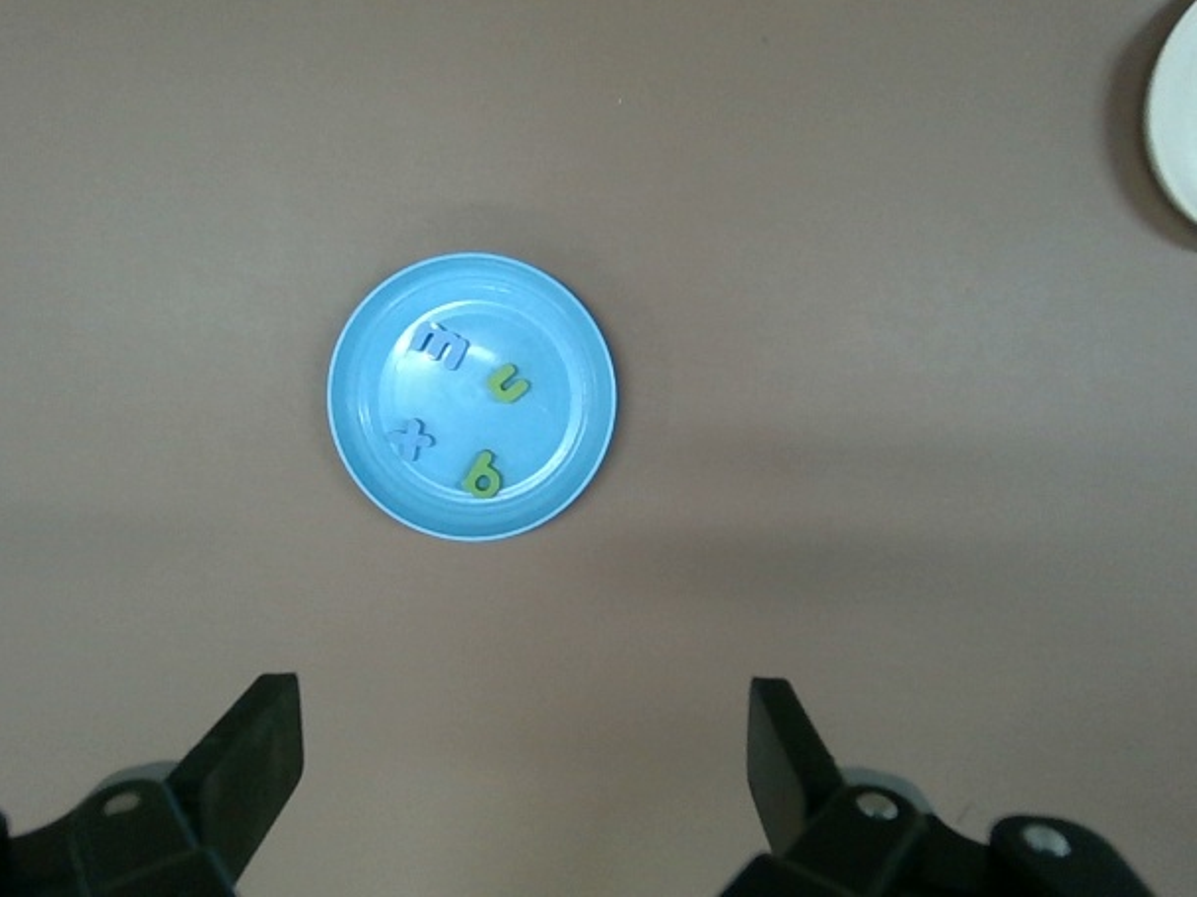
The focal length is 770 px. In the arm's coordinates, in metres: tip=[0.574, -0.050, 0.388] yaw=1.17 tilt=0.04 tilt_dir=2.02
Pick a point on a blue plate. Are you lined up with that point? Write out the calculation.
Blue plate: at (549, 454)
Spot straight below the gripper: (544, 489)
Gap right in the picture ~ 0.004 m
Gap up in the picture ~ 0.023 m
Picture right, in the arm's axes = (cos(yaw), sin(yaw)) = (cos(1.17), sin(1.17)) = (0.390, 0.921)
Picture up, in the arm's axes = (-sin(yaw), cos(yaw)) = (-0.921, 0.390)
Move = gap right * picture right + gap up * picture up = 0.004 * (0.390, 0.921) + 0.023 * (-0.921, 0.390) = (-0.020, 0.013) m
Target = tip + move = (0.574, -0.050) + (-0.020, 0.013) = (0.554, -0.037) m
Length of the move = sqrt((-0.020)**2 + 0.013**2) = 0.024 m
Lined up (within 0.02 m)? 0.024 >= 0.02, so no
